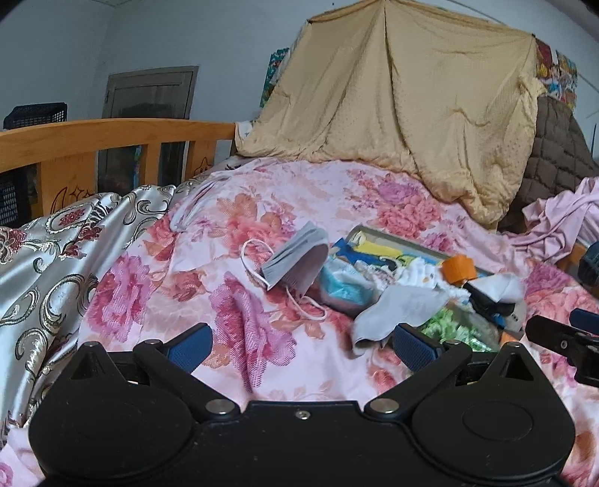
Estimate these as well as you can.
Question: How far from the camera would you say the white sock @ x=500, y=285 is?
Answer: 0.379 m or so.

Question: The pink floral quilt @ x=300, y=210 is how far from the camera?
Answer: The pink floral quilt @ x=300, y=210 sits about 0.594 m away.

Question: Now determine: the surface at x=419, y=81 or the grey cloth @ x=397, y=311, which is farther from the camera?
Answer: That's the surface at x=419, y=81.

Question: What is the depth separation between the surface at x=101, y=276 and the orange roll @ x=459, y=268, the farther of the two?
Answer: By about 0.140 m.

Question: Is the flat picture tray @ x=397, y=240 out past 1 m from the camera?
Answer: no

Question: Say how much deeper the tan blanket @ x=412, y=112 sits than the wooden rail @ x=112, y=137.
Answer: Something like 0.613 m.

